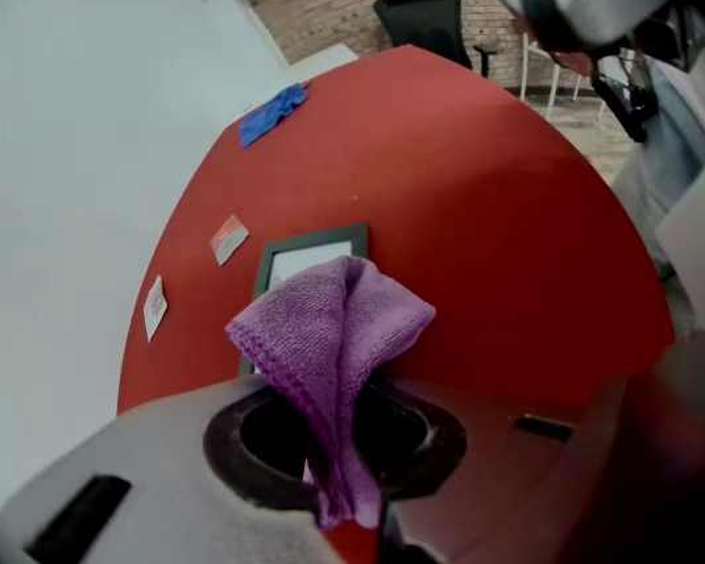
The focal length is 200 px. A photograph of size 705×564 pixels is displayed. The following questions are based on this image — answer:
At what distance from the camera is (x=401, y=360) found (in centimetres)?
13.2

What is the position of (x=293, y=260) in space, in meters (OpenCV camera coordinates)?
(-0.056, -0.020, 0.180)

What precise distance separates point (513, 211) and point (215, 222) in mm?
398

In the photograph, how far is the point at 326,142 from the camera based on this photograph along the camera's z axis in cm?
26.7

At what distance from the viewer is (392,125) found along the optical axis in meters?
0.238

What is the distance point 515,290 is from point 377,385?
0.120 m

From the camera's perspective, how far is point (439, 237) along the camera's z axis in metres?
0.156

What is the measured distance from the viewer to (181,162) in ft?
1.425

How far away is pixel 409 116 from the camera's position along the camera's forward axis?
9.31 inches

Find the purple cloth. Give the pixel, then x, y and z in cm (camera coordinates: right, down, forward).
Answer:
(335, 326), at (-0.8, 2.1, 9.1)

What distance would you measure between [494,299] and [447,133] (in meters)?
0.209

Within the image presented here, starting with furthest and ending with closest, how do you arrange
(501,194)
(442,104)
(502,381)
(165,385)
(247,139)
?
(247,139)
(442,104)
(165,385)
(501,194)
(502,381)

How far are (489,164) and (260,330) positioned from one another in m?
0.247

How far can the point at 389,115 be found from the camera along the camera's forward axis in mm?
252

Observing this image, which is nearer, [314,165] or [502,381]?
[502,381]

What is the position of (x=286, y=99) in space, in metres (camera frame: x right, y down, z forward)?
(-0.177, -0.522, 0.416)

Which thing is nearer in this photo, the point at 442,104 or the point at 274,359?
the point at 274,359

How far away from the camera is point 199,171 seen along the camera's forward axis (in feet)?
1.478
